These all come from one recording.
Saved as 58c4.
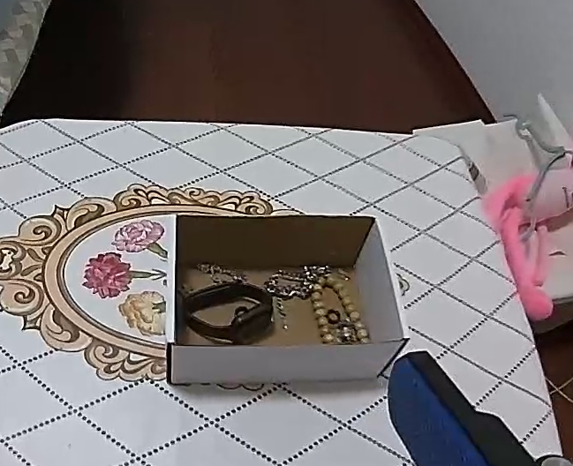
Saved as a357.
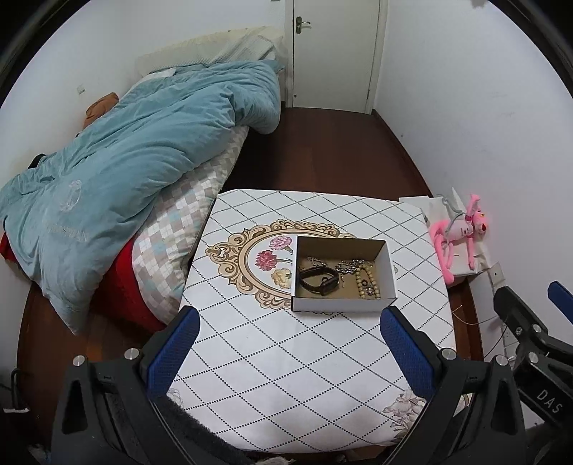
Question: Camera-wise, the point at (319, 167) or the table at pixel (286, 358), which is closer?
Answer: table at pixel (286, 358)

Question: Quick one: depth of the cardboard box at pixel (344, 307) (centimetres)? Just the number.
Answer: 35.7

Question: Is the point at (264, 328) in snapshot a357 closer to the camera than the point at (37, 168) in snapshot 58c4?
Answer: Yes.

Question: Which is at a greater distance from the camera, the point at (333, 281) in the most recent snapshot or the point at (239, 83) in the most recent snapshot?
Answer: point at (239, 83) in the most recent snapshot

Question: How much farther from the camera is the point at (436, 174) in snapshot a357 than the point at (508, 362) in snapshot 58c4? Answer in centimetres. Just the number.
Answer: 57.2

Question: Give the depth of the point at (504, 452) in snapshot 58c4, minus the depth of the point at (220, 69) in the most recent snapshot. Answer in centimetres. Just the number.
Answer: -113.1

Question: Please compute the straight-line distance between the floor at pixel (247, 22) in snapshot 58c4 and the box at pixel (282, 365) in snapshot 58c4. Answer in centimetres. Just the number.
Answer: 147.6

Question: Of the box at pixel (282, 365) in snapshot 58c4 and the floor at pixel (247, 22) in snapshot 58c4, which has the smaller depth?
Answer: box

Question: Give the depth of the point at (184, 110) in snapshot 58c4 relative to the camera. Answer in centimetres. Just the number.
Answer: 131.7

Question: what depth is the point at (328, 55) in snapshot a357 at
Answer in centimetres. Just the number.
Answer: 153.3

